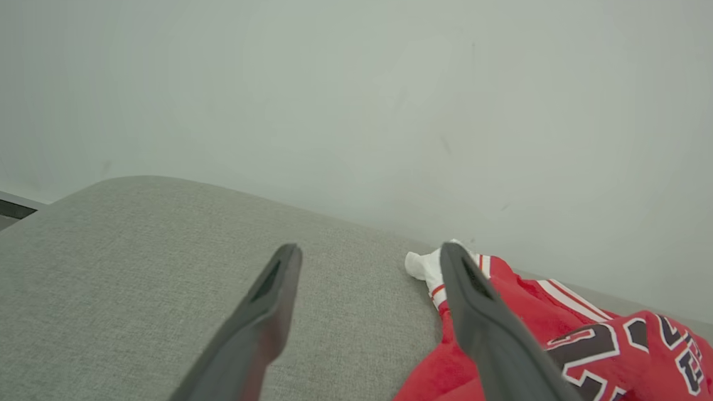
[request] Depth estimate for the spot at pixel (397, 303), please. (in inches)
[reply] About 11.5 inches.
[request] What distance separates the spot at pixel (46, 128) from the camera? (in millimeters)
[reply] About 670 millimeters.
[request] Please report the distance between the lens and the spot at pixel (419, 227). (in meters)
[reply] About 0.705 meters.
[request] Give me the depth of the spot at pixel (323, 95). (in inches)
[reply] About 24.4 inches.
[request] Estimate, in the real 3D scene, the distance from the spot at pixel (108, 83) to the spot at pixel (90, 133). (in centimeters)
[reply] About 10.9 centimeters.
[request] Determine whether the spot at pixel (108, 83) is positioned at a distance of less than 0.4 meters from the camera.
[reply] No.
